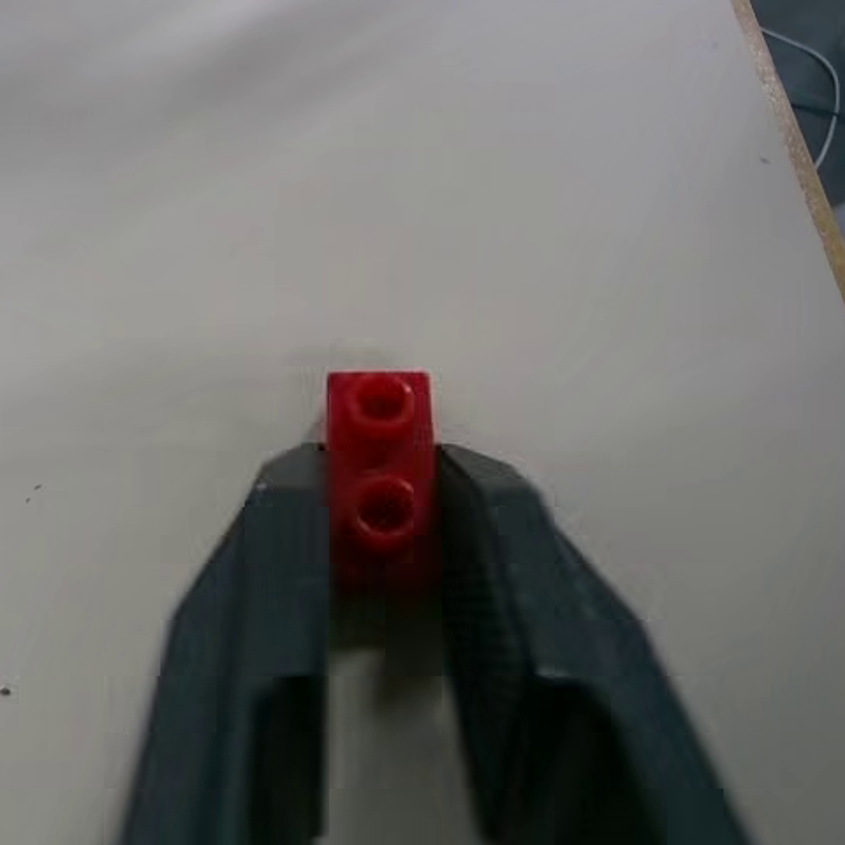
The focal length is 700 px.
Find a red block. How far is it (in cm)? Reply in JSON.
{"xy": [377, 414], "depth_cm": 9.5}
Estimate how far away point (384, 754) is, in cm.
8.2
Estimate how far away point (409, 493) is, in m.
0.088
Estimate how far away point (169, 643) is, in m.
0.065
